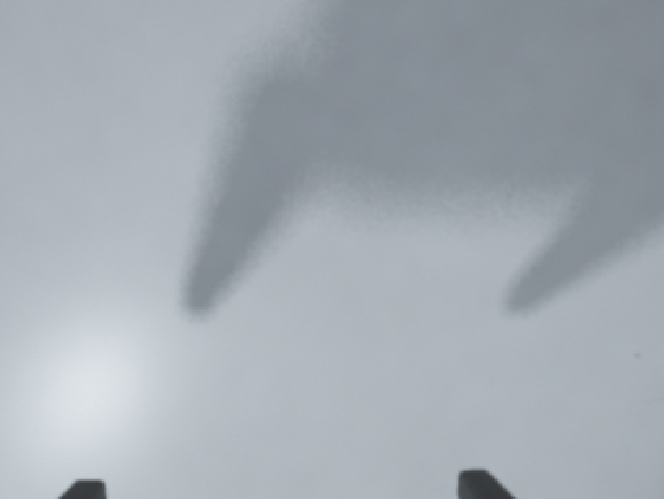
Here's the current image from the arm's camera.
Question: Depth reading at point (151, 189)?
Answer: 11.9 centimetres

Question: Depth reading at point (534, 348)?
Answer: 13.8 centimetres

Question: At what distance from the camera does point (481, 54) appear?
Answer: 11.6 centimetres

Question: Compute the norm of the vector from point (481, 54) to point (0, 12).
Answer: 9.3 centimetres

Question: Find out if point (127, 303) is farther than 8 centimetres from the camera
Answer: Yes

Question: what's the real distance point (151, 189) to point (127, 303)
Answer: 2.7 centimetres

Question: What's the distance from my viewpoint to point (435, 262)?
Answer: 12.9 centimetres

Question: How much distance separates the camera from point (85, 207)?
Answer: 11.9 centimetres

